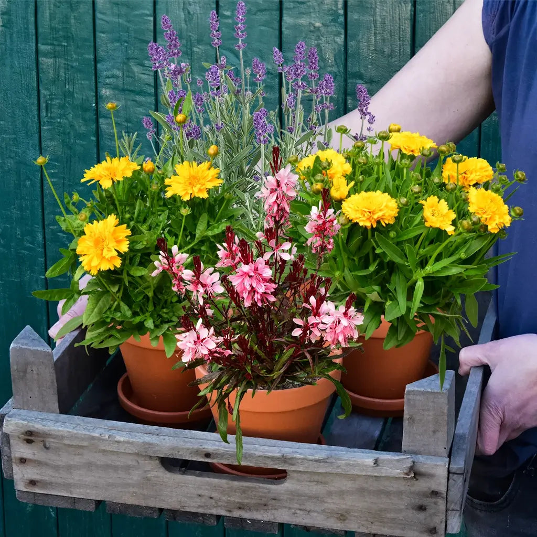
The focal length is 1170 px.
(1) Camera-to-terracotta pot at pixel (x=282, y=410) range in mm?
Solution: 1047
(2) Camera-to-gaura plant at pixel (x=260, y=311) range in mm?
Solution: 1009
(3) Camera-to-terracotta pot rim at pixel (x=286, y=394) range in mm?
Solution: 1041
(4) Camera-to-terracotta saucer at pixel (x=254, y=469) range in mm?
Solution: 1071
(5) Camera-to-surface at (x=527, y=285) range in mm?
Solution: 1275
